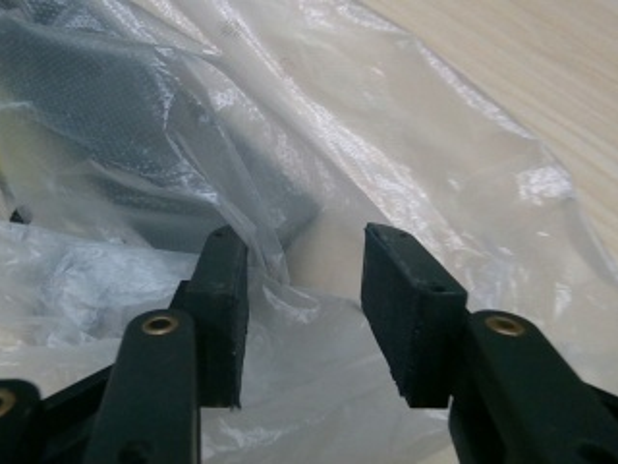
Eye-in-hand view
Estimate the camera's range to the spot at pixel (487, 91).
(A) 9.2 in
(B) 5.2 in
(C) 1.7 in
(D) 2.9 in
(A) 9.2 in
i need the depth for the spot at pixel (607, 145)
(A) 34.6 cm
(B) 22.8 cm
(B) 22.8 cm
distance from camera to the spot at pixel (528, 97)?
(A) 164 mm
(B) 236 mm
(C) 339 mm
(B) 236 mm
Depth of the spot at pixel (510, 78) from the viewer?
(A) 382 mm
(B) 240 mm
(B) 240 mm
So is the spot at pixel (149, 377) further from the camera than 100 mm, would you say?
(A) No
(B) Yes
(A) No
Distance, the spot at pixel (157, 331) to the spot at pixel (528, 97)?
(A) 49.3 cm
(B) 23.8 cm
(B) 23.8 cm
